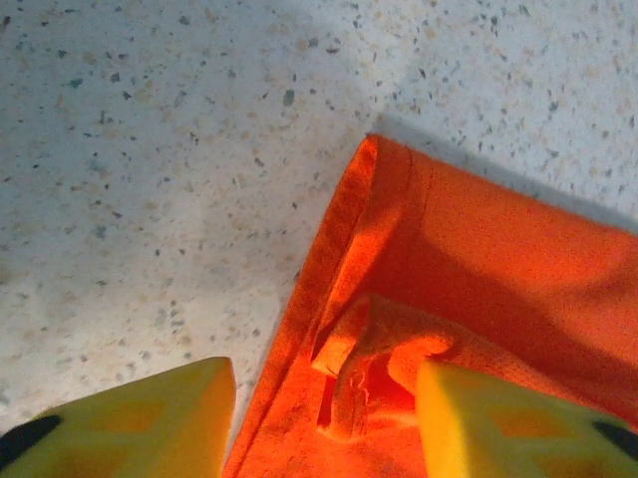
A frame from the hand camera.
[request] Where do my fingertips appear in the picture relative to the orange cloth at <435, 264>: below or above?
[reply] below
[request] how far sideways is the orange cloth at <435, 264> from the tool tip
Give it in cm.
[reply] right: 3.4 cm
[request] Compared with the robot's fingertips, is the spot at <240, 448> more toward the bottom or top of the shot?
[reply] bottom
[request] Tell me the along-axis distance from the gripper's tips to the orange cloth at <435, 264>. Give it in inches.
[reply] 1.5 in
